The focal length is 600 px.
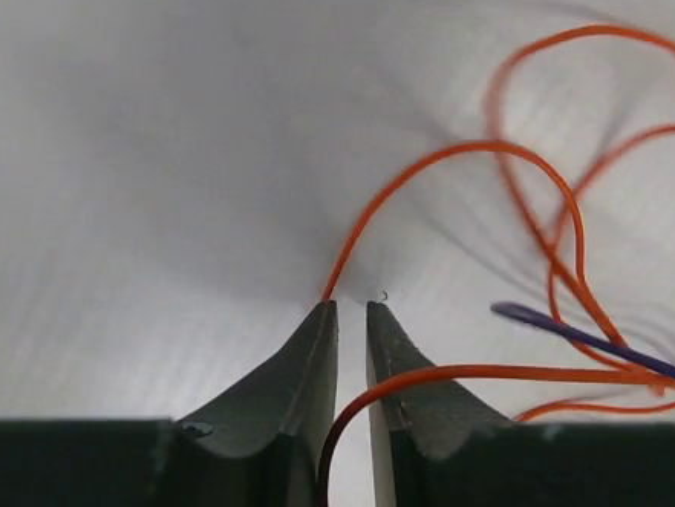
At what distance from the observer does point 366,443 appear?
0.18 metres

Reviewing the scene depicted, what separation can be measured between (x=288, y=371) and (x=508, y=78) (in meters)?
0.08

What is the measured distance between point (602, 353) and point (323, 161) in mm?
95

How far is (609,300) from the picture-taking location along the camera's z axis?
0.519 feet

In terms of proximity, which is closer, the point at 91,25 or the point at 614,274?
the point at 91,25

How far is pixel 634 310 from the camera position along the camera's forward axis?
160mm

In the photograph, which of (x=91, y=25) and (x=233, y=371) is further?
(x=233, y=371)

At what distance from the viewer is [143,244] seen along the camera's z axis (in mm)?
147

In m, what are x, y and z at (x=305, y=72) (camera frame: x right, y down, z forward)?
(-0.007, -0.039, 0.130)

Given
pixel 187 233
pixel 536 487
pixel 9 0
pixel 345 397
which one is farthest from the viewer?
pixel 345 397

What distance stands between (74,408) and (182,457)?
5.80 inches

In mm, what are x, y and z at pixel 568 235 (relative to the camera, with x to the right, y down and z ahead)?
(58, -5, 149)

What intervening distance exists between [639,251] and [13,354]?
165mm

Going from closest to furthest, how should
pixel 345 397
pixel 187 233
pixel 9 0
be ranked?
1. pixel 9 0
2. pixel 187 233
3. pixel 345 397

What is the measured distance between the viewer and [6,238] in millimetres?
145

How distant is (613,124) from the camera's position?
0.14 meters

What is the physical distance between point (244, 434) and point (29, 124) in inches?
3.82

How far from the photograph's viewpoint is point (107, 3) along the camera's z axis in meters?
0.12

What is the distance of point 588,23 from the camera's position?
0.13 metres

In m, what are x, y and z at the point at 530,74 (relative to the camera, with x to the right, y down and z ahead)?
(0.043, -0.040, 0.131)

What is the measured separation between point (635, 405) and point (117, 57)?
6.55 inches

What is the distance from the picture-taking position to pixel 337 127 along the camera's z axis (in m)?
0.14
